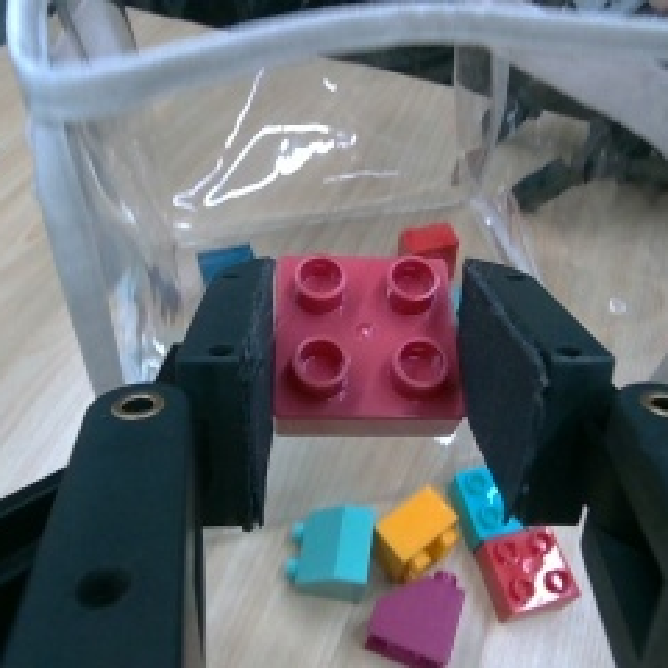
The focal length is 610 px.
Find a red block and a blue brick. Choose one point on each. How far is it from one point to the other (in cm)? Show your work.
Red block: at (530, 580), depth ≈ 25.0 cm
Blue brick: at (477, 499), depth ≈ 27.3 cm
Gap across the image ≈ 3.2 cm
Depth gap = 27.3 − 25.0 = 2.3 cm
Total distance = √(gap across the image² + depth gap²) = √(3.2² + 2.3²) = 3.9 cm
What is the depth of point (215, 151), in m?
0.45
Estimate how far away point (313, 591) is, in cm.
25.8
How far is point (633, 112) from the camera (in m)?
0.23
